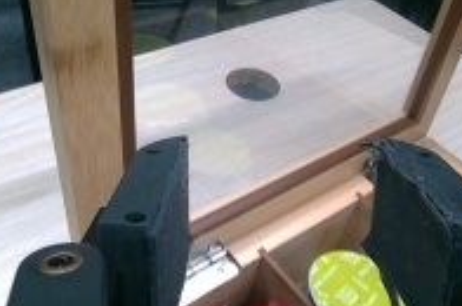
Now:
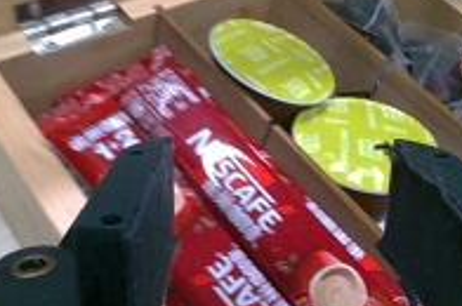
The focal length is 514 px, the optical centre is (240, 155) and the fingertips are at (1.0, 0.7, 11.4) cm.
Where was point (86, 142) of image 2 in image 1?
out of view
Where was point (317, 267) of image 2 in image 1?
out of view
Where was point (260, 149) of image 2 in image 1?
out of view
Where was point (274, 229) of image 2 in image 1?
out of view
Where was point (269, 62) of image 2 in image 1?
[361, 304]
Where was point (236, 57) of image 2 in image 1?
[334, 304]
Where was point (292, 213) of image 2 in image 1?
out of view
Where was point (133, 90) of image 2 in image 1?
out of view
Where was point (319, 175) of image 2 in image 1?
out of view
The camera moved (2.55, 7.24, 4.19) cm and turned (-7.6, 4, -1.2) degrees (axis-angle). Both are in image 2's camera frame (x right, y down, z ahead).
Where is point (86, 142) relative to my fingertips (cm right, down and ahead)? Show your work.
Match in image 1: out of view, so can't triangulate
Depth by eye ~ 15.7 cm
Right of the camera = (x - centre x) * depth / focal length = (86 - 240) * 15.7 / 514 = -4.7 cm
Down from the camera = (y - centre y) * depth / focal length = (142 - 155) * 15.7 / 514 = -0.4 cm
Offset = (right, down, depth) - fingertips = (-4.7, -0.4, 15.7) - (1.0, 0.7, 11.4) = (-5.7, -1.1, 4.3) cm
Between the fingers? no
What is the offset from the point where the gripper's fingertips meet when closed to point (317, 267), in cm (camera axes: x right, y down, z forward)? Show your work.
Match in image 1: out of view, so can't triangulate
Depth by eye ~ 14.0 cm
Right of the camera = (x - centre x) * depth / focal length = (317 - 240) * 14.0 / 514 = 2.1 cm
Down from the camera = (y - centre y) * depth / focal length = (267 - 155) * 14.0 / 514 = 3.1 cm
Offset = (right, down, depth) - fingertips = (2.1, 3.1, 14.0) - (1.0, 0.7, 11.4) = (1.1, 2.4, 2.6) cm
Between the fingers? no
